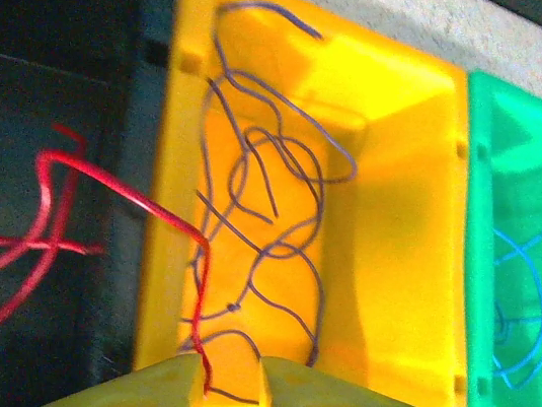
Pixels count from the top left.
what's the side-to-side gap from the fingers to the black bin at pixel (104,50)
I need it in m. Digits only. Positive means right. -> -0.049
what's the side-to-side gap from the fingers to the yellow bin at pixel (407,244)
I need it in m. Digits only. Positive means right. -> 0.072
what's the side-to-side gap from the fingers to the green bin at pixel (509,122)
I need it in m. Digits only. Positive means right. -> 0.124
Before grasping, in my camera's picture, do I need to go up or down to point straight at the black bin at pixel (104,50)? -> up
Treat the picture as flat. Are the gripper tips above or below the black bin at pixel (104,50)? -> Below
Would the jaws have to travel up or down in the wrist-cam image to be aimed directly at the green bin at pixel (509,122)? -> up
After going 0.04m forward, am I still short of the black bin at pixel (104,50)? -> Yes
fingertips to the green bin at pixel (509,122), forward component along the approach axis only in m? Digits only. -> 0.112
